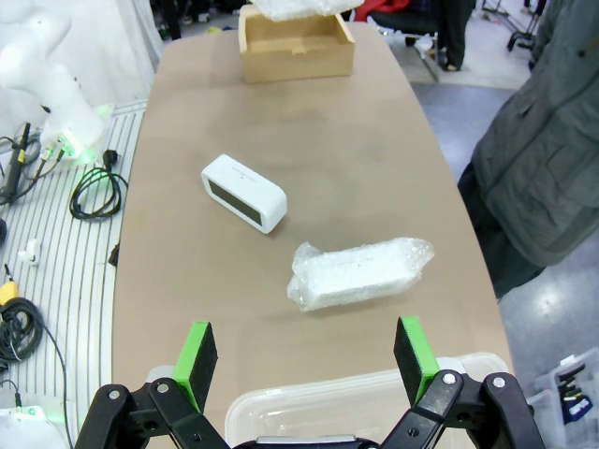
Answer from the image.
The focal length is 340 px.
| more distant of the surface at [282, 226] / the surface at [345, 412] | the surface at [282, 226] |
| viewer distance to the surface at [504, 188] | 62.5 centimeters |
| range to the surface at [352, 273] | 41.8 centimeters |
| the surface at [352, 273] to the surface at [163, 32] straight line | 266.7 centimeters |
